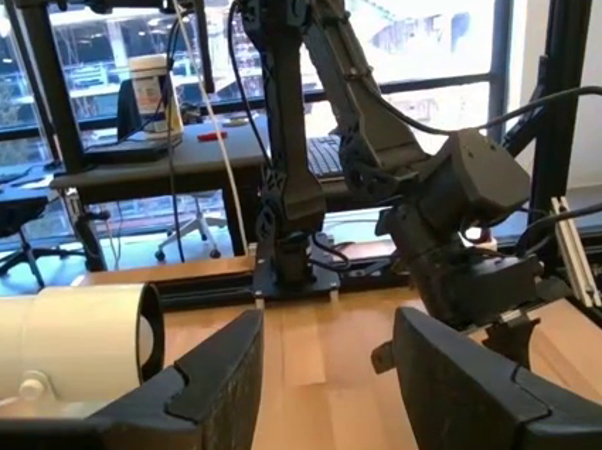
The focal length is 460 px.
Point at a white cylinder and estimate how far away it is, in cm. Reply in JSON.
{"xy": [160, 109], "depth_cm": 125.2}
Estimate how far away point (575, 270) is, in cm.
59.1
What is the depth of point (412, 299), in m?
0.639
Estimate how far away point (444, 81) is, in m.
3.322
